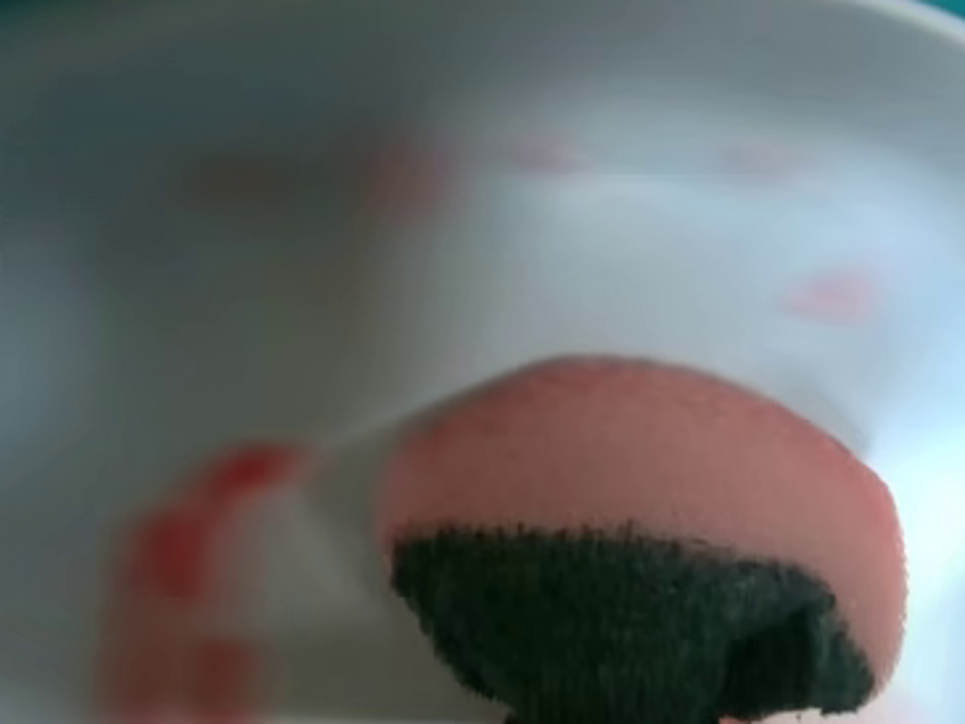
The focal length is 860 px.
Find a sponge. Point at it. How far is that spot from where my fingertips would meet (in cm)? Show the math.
Where the fingertips would meet: at (597, 703), depth ≈ 9.5 cm
Sponge: at (553, 511), depth ≈ 8.1 cm
Forward = object depth - fingertip depth = 8.1 - 9.5 = -1.4 cm
Right of the fingertips ≈ -0.4 cm
Down from the fingertips ≈ -2.3 cm
Straight-line distance = √(forward² + right² + down²) = √((-1.4)² + (-0.4)² + (-2.3)²) = 2.7 cm
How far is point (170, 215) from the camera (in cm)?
7.4
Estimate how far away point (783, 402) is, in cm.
9.3
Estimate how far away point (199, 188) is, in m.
0.07
